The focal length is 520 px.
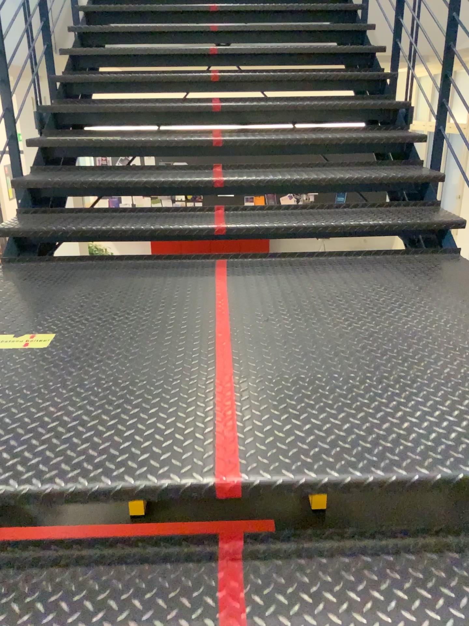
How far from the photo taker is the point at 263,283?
2.07m

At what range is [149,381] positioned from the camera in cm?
135

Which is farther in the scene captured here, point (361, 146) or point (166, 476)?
point (361, 146)

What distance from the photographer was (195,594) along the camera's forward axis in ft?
3.16

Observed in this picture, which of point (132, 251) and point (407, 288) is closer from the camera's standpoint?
point (407, 288)

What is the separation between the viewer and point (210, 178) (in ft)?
9.23

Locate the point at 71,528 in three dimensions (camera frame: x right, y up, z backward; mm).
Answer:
(-330, -450, -1054)

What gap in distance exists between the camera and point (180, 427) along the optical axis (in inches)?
45.4

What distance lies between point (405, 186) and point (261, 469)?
2.21m

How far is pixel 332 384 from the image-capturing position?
1323mm

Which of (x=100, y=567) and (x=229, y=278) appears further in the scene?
(x=229, y=278)

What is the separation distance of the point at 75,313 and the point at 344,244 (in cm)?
130

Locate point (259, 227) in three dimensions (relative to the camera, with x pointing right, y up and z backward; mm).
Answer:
(123, 379, -2506)

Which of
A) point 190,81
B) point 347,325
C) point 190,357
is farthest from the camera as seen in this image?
point 190,81

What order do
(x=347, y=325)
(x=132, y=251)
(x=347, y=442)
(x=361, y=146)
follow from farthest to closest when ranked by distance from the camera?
(x=361, y=146) → (x=132, y=251) → (x=347, y=325) → (x=347, y=442)

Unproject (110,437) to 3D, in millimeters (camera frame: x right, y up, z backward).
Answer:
(-266, -283, -1120)

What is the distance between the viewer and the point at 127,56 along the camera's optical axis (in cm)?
359

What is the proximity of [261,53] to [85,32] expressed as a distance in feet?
4.09

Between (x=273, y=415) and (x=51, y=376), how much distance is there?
607mm

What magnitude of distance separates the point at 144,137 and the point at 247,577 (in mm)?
2531

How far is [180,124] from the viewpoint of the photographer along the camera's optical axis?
10.3 feet

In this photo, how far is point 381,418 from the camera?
118cm

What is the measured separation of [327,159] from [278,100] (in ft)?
2.18
